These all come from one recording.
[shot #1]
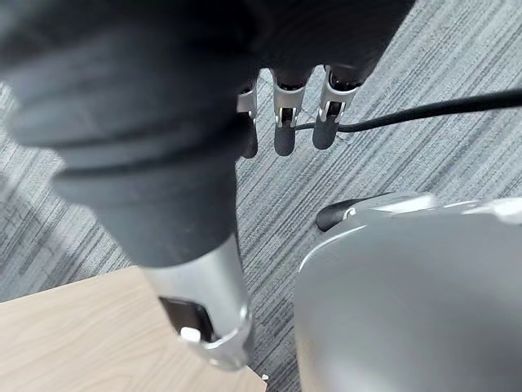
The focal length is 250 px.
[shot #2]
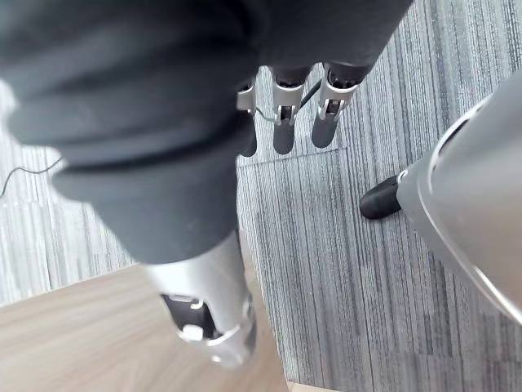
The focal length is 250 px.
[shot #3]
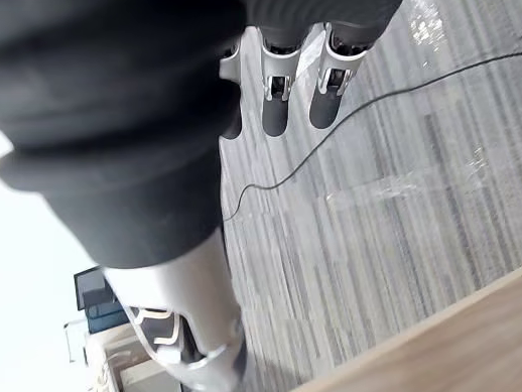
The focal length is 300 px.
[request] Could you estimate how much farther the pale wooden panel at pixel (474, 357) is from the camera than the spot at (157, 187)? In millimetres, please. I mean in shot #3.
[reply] 192 mm
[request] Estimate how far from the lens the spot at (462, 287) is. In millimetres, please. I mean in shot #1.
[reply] 89 mm
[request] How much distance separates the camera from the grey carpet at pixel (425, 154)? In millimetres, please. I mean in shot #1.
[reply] 540 mm
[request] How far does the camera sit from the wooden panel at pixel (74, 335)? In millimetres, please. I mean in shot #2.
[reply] 254 mm
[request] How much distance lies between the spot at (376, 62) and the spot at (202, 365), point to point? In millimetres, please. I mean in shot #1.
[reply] 599 mm
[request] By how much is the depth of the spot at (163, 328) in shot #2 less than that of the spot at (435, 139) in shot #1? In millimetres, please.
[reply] 185 mm
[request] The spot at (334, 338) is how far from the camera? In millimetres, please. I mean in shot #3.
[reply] 1079 mm
